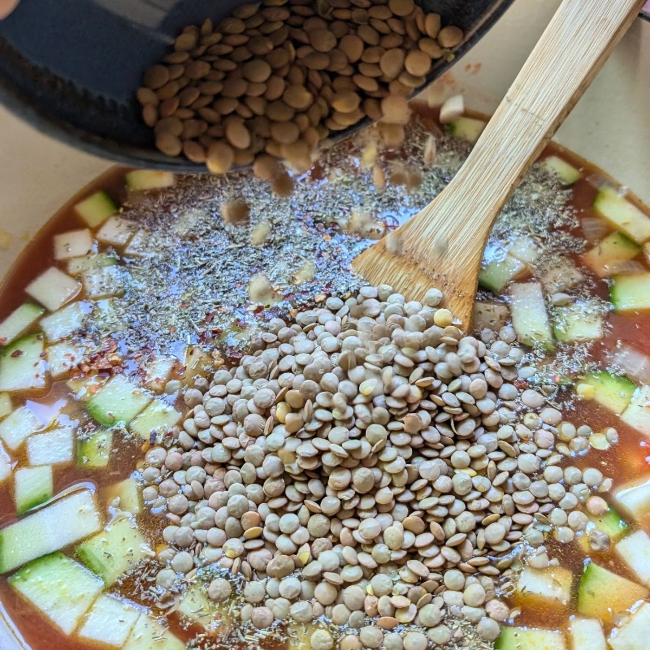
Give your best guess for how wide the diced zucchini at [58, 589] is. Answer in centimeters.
1.6 centimetres

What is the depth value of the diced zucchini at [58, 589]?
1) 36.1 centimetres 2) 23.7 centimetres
2

